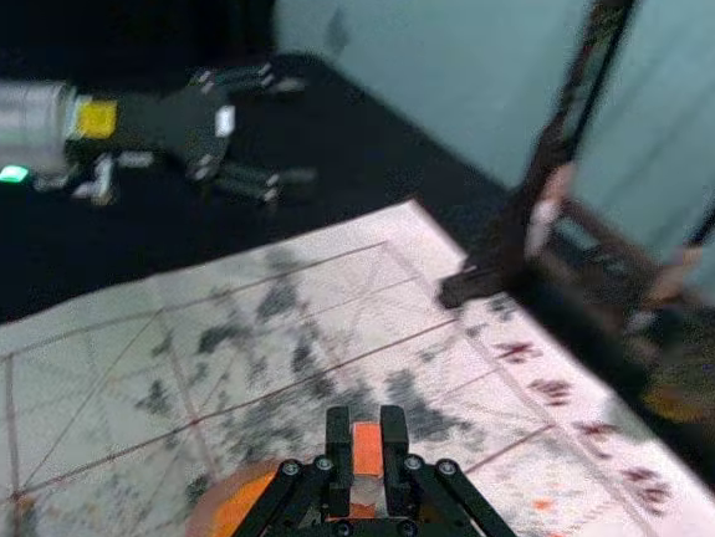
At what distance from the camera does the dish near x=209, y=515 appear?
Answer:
24.5 cm
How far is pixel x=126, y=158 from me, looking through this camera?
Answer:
29.2 cm
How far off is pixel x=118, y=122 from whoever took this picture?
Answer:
28.9 cm
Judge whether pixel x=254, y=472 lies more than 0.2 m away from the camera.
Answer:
yes
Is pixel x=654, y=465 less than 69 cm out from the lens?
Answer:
yes
